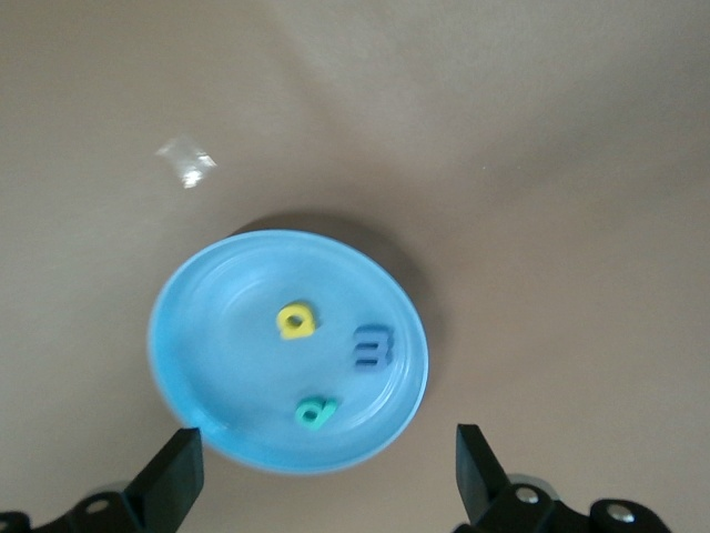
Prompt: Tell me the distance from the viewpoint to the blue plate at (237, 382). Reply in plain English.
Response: The camera is 33.5 cm from the blue plate.

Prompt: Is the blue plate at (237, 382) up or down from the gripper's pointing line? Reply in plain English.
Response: Move down.

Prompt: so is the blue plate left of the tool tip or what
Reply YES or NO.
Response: YES.

